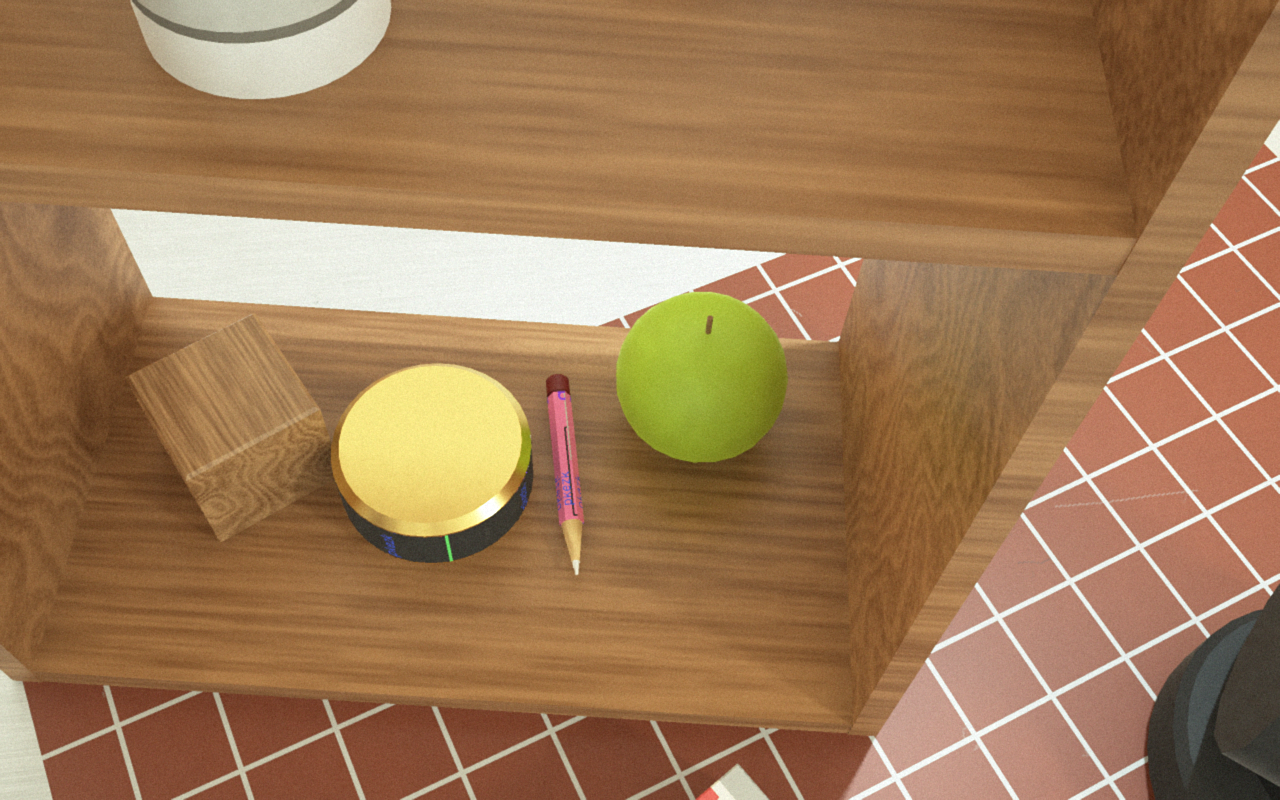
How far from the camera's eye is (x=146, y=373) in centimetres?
51.9

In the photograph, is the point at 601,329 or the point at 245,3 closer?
the point at 245,3

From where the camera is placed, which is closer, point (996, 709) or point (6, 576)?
point (6, 576)

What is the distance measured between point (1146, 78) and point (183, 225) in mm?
524

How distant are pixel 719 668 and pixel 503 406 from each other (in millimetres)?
144

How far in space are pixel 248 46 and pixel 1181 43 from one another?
0.179m

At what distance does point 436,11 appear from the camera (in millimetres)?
276

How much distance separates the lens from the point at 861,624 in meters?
0.508

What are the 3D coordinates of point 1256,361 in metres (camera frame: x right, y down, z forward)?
(0.309, -0.019, 0.631)

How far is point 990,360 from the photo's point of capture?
1.141ft

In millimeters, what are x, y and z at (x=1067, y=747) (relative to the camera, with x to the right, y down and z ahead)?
(178, 144, 523)

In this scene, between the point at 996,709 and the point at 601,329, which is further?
the point at 601,329

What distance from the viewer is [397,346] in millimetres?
601

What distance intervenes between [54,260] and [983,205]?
1.304 feet

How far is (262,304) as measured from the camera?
61.1 cm

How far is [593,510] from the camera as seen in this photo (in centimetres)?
55.9

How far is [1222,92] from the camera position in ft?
0.711
